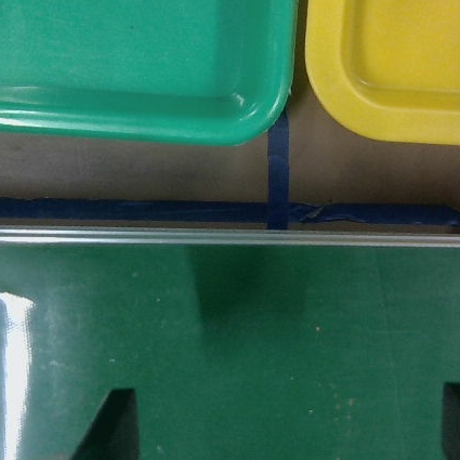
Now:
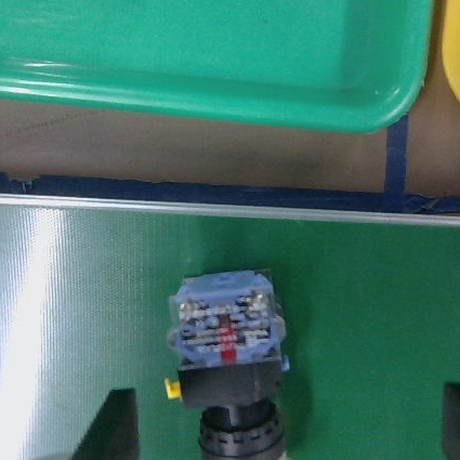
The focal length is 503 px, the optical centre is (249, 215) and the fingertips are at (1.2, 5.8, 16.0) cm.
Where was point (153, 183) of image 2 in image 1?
[26, 200]
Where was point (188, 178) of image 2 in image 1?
[63, 193]
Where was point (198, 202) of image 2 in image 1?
[75, 219]
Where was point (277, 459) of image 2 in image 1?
out of view
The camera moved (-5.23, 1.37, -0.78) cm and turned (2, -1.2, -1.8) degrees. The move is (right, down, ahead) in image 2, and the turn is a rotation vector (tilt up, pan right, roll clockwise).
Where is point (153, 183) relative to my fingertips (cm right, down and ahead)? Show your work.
In image 1: (26, 200)
Lens distortion: small
Corrected for the turn = (26, 200) rotated by (-2, 1.2, 1.8) degrees = (39, 211)
Disparity in x = 39 - 153 = -114 px
Pixels from centre = 39 - 249 = -210 px
Depth = (focal length · move right - pixels from centre · move ahead) / disparity = (503 · (-5.23) - (-210) · (-0.78)) / (-114) = (-2630.69 - 163.8) / (-114) = -2794.49 / (-114) = 24.5 cm
Right of the camera = (x - centre x) · depth / focal length = (153 - 249) · 24.5 / 503 = -4.7 cm
Down from the camera = (y - centre y) · depth / focal length = (183 - 215) · 24.5 / 503 = -1.6 cm
From the fingertips = (right, down, depth) - fingertips = (-4.7, -1.6, 24.5) - (1.2, 5.8, 16.0) = (-5.9, -7.4, 8.5) cm
Between the fingers? no
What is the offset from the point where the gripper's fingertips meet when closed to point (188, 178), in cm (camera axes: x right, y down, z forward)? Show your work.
In image 1: (63, 193)
Lens distortion: small
Corrected for the turn = (63, 193) rotated by (-2, 1.2, 1.8) degrees = (76, 205)
Disparity in x = 76 - 188 = -112 px
Pixels from centre = 76 - 249 = -173 px
Depth = (focal length · move right - pixels from centre · move ahead) / disparity = (503 · (-5.23) - (-173) · (-0.78)) / (-112) = (-2630.69 - 134.94) / (-112) = -2765.63 / (-112) = 24.7 cm
Right of the camera = (x - centre x) · depth / focal length = (188 - 249) · 24.7 / 503 = -3.0 cm
Down from the camera = (y - centre y) · depth / focal length = (178 - 215) · 24.7 / 503 = -1.8 cm
From the fingertips = (right, down, depth) - fingertips = (-3.0, -1.8, 24.7) - (1.2, 5.8, 16.0) = (-4.2, -7.6, 8.7) cm
Between the fingers? no
